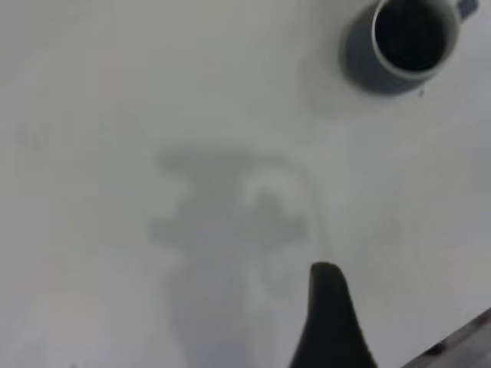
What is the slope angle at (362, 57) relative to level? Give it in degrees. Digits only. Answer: 89
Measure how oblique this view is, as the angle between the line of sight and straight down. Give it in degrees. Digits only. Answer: 2
